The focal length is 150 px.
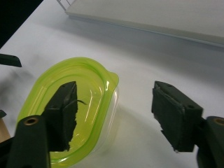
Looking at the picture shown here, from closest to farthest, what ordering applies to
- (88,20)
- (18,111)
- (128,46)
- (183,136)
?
(183,136)
(128,46)
(18,111)
(88,20)

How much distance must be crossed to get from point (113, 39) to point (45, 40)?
0.181m

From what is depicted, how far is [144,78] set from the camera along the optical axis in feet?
0.604

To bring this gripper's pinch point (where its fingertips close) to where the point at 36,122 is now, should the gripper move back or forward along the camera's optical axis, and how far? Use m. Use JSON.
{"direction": "back", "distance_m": 0.049}

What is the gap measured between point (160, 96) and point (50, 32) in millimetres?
325

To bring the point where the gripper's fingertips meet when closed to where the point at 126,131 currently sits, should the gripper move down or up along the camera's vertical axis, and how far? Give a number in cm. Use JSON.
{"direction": "down", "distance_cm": 4.2}

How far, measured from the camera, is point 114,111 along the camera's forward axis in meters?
0.180

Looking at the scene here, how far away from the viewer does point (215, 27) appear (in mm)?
161

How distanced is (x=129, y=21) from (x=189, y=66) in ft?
0.341

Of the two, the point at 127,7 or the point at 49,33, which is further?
the point at 49,33

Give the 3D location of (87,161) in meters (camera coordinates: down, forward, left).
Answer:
(0.086, 0.167, 0.028)

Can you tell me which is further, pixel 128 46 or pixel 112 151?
pixel 128 46

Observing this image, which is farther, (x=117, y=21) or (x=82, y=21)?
(x=82, y=21)

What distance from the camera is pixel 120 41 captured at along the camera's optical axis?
0.230 metres

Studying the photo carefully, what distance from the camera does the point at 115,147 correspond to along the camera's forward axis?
0.529ft

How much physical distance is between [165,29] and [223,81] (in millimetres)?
85

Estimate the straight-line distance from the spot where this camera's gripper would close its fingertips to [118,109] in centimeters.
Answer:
7.1

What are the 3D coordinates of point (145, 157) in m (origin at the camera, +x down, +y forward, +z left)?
(0.069, 0.145, -0.032)

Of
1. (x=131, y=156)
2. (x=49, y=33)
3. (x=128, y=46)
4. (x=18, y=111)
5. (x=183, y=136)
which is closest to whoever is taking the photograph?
(x=183, y=136)

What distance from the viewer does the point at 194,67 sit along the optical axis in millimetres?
165

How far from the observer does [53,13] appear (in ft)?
1.253

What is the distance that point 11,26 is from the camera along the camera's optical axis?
0.991 meters

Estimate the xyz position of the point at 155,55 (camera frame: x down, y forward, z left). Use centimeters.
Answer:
(-3.6, 19.2, -5.4)

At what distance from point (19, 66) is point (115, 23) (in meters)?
0.192

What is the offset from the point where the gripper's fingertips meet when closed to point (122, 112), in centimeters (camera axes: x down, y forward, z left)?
(2.5, 6.3, -1.0)

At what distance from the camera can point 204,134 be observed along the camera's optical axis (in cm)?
6.8

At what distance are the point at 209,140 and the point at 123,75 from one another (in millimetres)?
142
